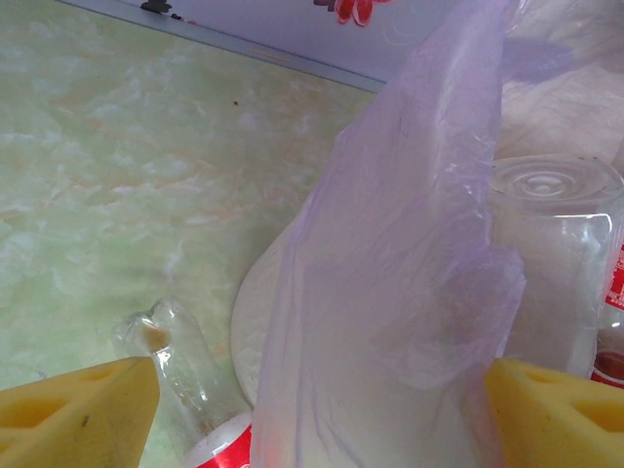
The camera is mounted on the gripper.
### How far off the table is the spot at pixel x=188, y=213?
It's 0 mm up.

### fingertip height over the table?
I'd estimate 271 mm.

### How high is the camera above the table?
The camera is at 362 mm.

